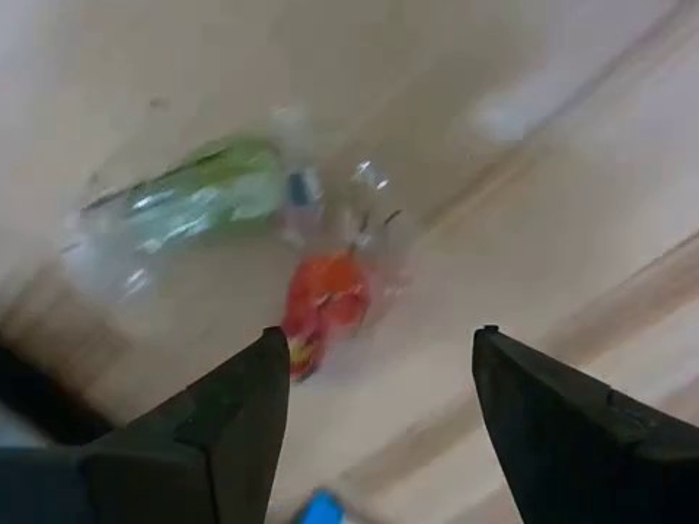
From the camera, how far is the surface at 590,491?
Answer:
about 65 millimetres
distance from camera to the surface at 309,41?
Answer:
about 125 millimetres
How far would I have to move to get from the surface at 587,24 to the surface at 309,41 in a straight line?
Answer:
about 72 millimetres
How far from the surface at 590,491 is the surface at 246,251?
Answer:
about 111 millimetres
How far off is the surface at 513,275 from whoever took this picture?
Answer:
about 147 millimetres
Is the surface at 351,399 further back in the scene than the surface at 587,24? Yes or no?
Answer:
yes
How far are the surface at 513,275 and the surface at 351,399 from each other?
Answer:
about 70 millimetres
